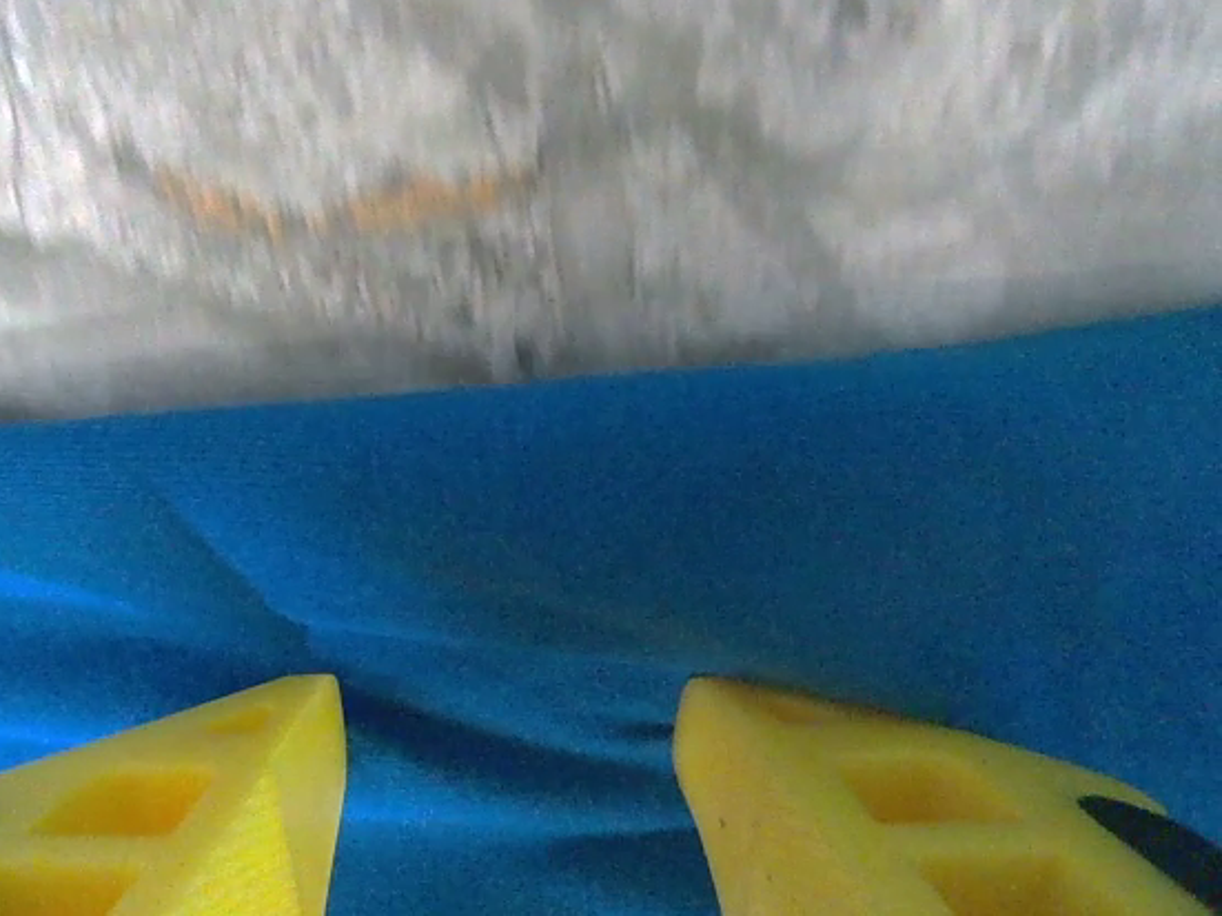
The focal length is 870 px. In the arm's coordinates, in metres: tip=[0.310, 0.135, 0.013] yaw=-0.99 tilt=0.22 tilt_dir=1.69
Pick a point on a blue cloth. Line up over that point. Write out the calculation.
Blue cloth: at (968, 537)
Going straight down, the gripper lands at: (525, 711)
Gap right in the image ≈ 0.040 m
Gap up in the image ≈ 0.026 m
Image right, in the arm's axes = (cos(yaw), sin(yaw)) = (cos(-0.99), sin(-0.99)) = (0.549, -0.836)
Image up, in the arm's axes = (-sin(yaw), cos(yaw)) = (0.836, 0.549)
Move = gap right × image right + gap up × image up = 0.040 × (0.549, -0.836) + 0.026 × (0.836, 0.549) = (0.044, -0.019) m
New position = tip + move = (0.310, 0.135) + (0.044, -0.019) = (0.354, 0.116) m
Length of the move = √(0.044² + (-0.019)²) = 0.048 m
Lined up already (within 0.02 m)? 0.048 ≥ 0.02, so no
